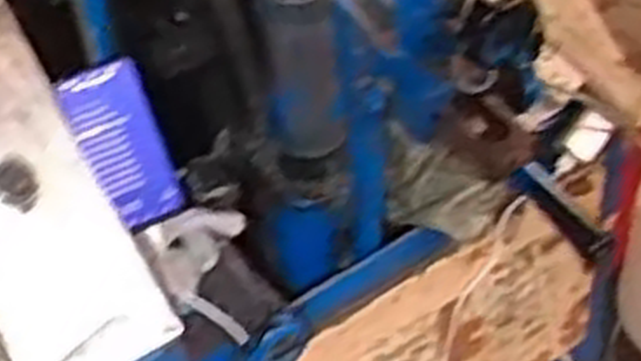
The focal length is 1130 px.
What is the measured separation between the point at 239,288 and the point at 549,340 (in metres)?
0.462

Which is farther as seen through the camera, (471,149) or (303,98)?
(303,98)

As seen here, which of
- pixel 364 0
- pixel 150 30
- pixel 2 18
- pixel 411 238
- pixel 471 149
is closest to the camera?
pixel 471 149

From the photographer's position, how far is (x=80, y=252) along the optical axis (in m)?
0.954

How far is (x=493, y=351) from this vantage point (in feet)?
4.121

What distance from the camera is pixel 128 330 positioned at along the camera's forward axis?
95.7cm

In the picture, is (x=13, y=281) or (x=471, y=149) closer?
(x=471, y=149)

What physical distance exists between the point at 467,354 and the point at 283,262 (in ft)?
0.759

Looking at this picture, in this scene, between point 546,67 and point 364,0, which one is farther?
point 546,67

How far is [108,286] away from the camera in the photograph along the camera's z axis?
95.9 centimetres

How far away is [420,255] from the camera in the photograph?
3.428 feet

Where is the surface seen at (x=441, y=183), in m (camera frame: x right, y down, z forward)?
(0.119, 0.003, 1.109)

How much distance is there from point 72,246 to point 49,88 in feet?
0.445

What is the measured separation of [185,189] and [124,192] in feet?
0.287

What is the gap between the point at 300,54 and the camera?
942 mm

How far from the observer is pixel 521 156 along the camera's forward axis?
0.737 metres

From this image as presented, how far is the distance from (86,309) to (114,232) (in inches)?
2.65

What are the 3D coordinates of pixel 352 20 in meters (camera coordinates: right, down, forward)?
(0.024, -0.119, 0.836)

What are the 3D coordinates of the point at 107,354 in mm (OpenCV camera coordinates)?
(-176, 143, 946)

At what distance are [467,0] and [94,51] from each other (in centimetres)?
40.3

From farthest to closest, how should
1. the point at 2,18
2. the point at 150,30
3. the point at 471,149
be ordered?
the point at 150,30
the point at 2,18
the point at 471,149

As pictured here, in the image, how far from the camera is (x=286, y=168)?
3.536 feet

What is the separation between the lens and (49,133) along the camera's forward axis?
965 mm
